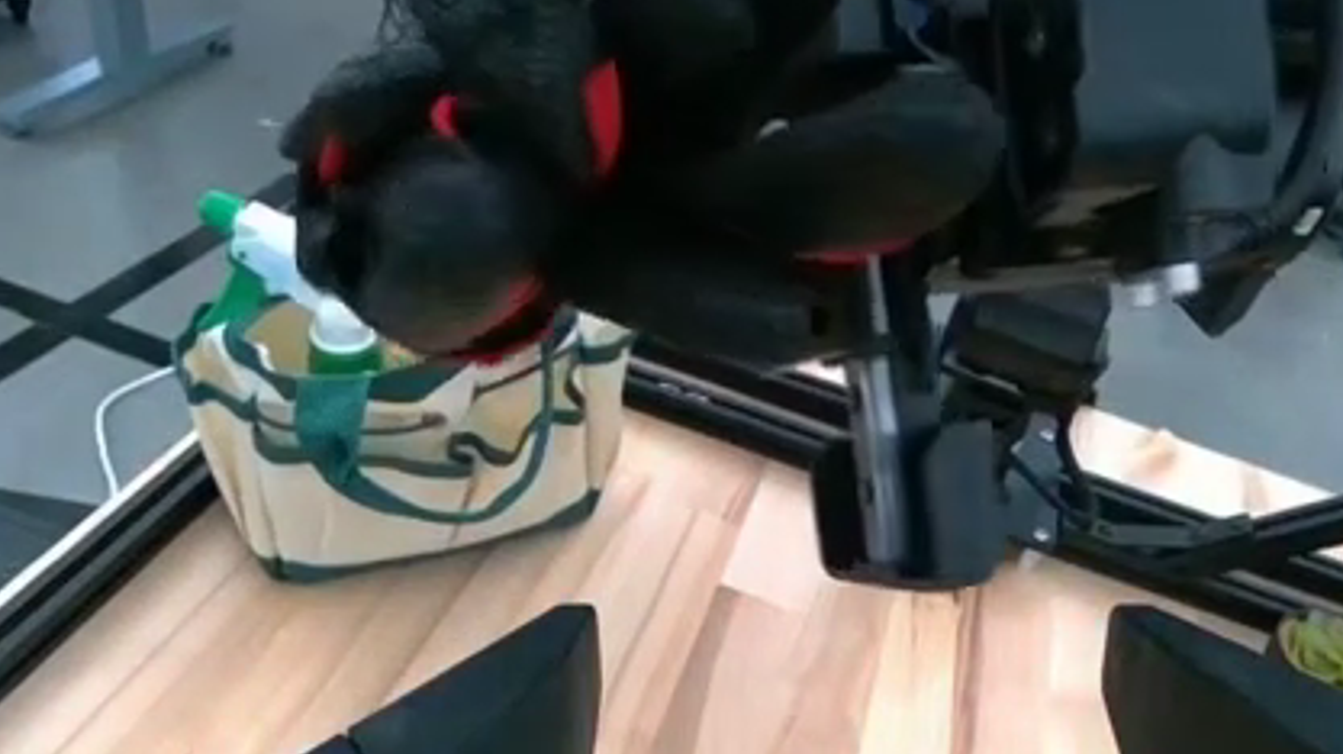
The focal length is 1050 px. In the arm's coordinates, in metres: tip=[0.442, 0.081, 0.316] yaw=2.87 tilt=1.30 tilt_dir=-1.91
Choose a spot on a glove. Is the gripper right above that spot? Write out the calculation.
Glove: pixel (607, 146)
Where the gripper would land: below the image
Gap right in the image ~ -0.040 m
Gap up in the image ~ 0.080 m
Image right, in the arm's axes = (cos(yaw), sin(yaw)) = (cos(2.87), sin(2.87)) = (-0.963, 0.268)
Image up, in the arm's axes = (-sin(yaw), cos(yaw)) = (-0.268, -0.963)
Move = gap right * image right + gap up * image up = -0.040 * (-0.963, 0.268) + 0.080 * (-0.268, -0.963) = (0.017, -0.088) m
New position = tip + move = (0.442, 0.081) + (0.017, -0.088) = (0.459, -0.007) m
Distance to move = sqrt(0.017**2 + (-0.088)**2) = 0.090 m
Lined up (within 0.02 m)? 0.090 >= 0.02, so no
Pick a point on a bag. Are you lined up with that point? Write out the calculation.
Bag: pixel (420, 459)
Where the gripper would land: below the image
Gap right in the image ~ -0.112 m
Gap up in the image ~ 0.282 m
Image right, in the arm's axes = (cos(yaw), sin(yaw)) = (cos(2.87), sin(2.87)) = (-0.963, 0.268)
Image up, in the arm's axes = (-sin(yaw), cos(yaw)) = (-0.268, -0.963)
Move = gap right * image right + gap up * image up = -0.112 * (-0.963, 0.268) + 0.282 * (-0.268, -0.963) = (0.032, -0.302) m
New position = tip + move = (0.442, 0.081) + (0.032, -0.302) = (0.474, -0.221) m
Distance to move = sqrt(0.032**2 + (-0.302)**2) = 0.304 m
Lined up (within 0.02 m)? 0.304 >= 0.02, so no
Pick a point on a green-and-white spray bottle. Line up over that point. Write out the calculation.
Green-and-white spray bottle: pixel (256, 227)
Where the gripper would land: below the image
Gap right in the image ~ -0.188 m
Gap up in the image ~ 0.312 m
Image right, in the arm's axes = (cos(yaw), sin(yaw)) = (cos(2.87), sin(2.87)) = (-0.963, 0.268)
Image up, in the arm's axes = (-sin(yaw), cos(yaw)) = (-0.268, -0.963)
Move = gap right * image right + gap up * image up = -0.188 * (-0.963, 0.268) + 0.312 * (-0.268, -0.963) = (0.097, -0.351) m
New position = tip + move = (0.442, 0.081) + (0.097, -0.351) = (0.539, -0.270) m
Distance to move = sqrt(0.097**2 + (-0.351)**2) = 0.364 m
Lined up to begin with (within 0.02 m)? 0.364 >= 0.02, so no
